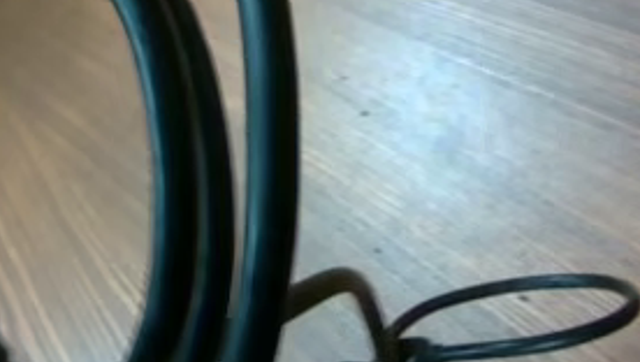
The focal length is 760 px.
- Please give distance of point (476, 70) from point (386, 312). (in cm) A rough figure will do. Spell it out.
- fourteen centimetres
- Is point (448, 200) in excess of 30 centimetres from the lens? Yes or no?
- yes
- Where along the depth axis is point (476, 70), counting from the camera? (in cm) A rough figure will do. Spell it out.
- forty-three centimetres
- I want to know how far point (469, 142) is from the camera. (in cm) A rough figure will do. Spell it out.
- forty-two centimetres
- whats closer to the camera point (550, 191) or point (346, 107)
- point (550, 191)
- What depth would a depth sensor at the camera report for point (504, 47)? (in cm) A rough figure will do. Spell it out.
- forty-three centimetres
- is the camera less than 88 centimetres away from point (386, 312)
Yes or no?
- yes
